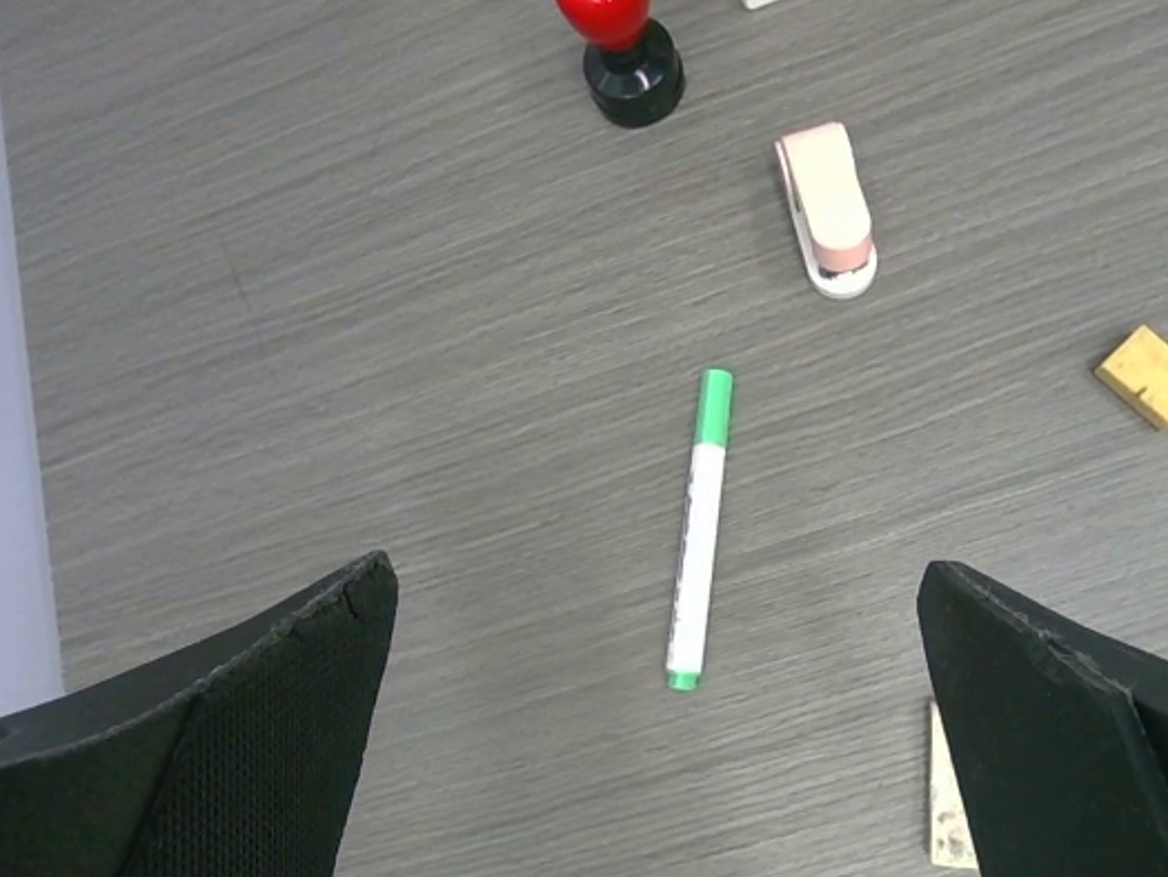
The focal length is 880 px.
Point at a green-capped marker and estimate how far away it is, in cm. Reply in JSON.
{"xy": [697, 526], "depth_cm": 33.2}
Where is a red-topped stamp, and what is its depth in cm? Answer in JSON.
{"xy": [612, 25], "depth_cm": 32.0}
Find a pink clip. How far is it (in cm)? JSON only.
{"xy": [826, 208], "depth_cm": 31.5}
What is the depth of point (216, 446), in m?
0.386
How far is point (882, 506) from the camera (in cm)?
33.0
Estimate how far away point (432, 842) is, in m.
0.337
